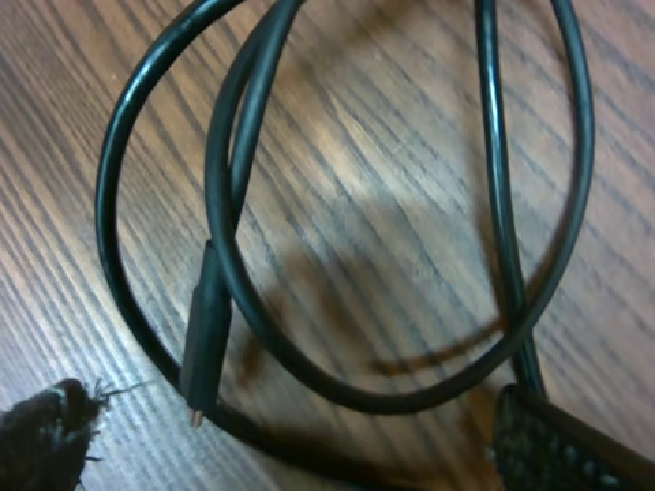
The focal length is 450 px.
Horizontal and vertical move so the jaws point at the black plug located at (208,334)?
Slide 1.7 cm to the left and 2.0 cm up.
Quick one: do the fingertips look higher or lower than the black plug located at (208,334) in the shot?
The fingertips are lower in the shot.
